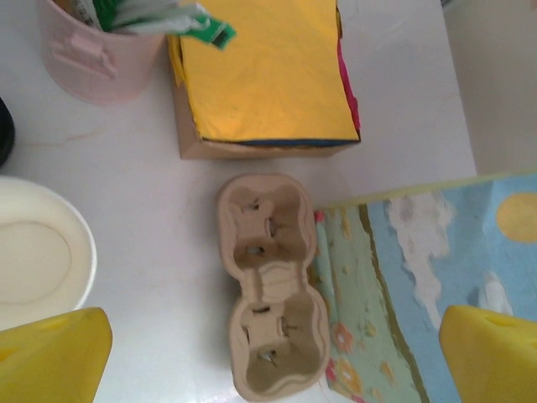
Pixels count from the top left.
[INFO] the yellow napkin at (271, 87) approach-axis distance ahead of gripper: 0.295 m
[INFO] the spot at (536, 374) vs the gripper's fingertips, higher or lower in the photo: lower
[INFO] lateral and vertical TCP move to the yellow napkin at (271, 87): 0.002 m to the left, 0.029 m up
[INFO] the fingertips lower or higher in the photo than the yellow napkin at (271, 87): lower
